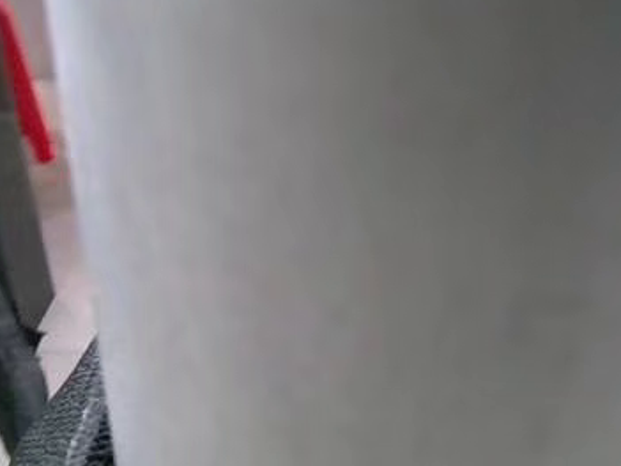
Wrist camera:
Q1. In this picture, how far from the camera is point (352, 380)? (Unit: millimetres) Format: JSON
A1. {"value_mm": 50}

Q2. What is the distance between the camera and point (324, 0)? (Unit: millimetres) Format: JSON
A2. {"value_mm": 41}

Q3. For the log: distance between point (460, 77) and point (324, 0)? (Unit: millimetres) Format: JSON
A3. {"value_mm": 9}

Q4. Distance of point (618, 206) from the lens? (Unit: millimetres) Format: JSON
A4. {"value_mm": 44}

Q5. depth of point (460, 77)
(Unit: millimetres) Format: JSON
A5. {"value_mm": 41}

